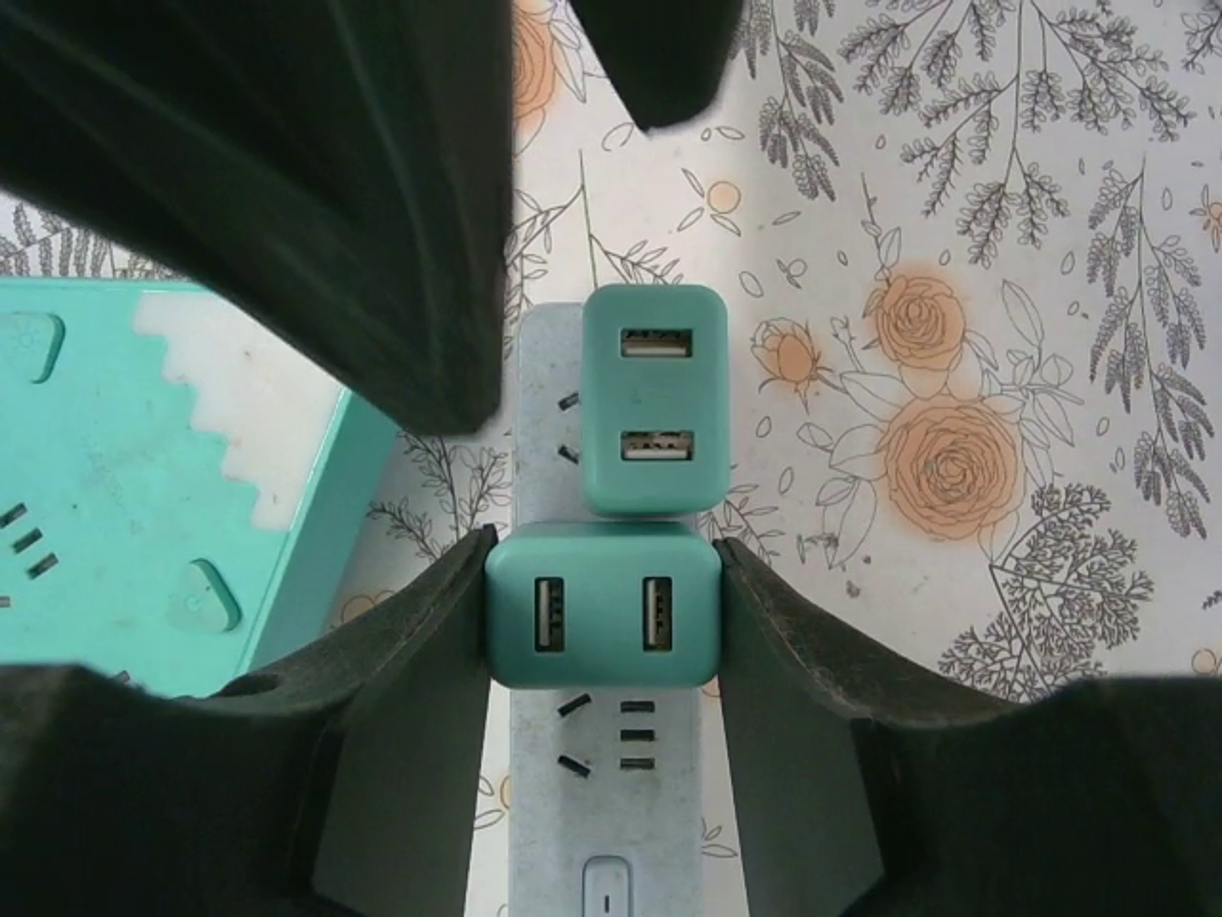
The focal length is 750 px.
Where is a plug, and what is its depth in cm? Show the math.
Pixel: (604, 606)
Opposite edges: (487, 605), (720, 605)
Size in pixels = 720 - 487 = 233 px
Real size ~ 3.9 cm
Depth = focal length * real size / size in pixels = 750 * 3.9 / 233 = 12.6 cm
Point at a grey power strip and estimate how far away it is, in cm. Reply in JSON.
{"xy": [608, 843], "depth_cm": 15.9}
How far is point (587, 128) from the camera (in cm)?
20.8
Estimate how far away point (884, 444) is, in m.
0.208
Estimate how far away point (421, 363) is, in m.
0.075
